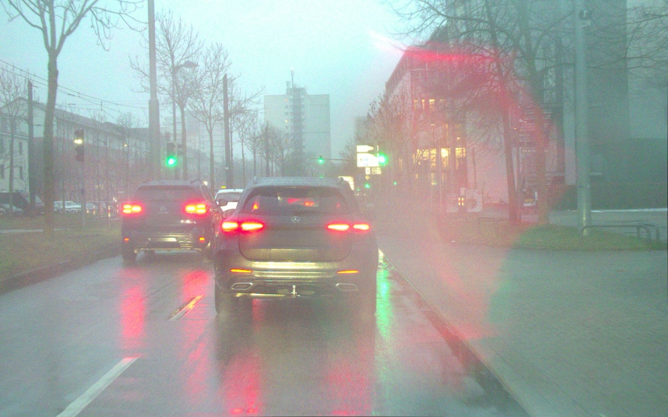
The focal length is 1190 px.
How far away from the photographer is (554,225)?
1234 inches

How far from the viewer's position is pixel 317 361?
12621 mm

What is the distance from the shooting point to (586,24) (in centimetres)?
2808

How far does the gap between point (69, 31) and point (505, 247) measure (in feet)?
35.4

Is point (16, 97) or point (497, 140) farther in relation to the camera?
point (16, 97)

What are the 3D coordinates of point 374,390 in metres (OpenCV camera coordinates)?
(0.46, 1.96, 12.64)

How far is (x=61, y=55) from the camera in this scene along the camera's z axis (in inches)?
1035

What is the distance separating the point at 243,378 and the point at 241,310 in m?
0.72

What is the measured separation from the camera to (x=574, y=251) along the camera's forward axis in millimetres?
24237

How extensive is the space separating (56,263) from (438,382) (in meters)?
10.3

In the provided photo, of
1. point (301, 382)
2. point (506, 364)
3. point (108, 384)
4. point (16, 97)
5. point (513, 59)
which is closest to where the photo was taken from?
point (108, 384)

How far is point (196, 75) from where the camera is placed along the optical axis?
167ft

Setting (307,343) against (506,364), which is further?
(307,343)

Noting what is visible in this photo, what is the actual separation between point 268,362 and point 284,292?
0.75 m

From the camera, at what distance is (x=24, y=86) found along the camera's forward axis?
65.9 metres

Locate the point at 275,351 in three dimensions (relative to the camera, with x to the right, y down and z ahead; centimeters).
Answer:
(-60, 156, 1273)

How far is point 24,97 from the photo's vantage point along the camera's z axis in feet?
214

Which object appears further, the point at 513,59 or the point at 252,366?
the point at 513,59

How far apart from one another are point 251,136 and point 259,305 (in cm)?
180

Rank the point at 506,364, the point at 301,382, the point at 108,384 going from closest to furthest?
the point at 108,384
the point at 506,364
the point at 301,382

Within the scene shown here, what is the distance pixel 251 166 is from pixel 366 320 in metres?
2.04

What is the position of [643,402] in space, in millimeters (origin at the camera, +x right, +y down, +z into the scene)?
(2103, 1330, 8035)

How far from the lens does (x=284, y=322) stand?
12696mm
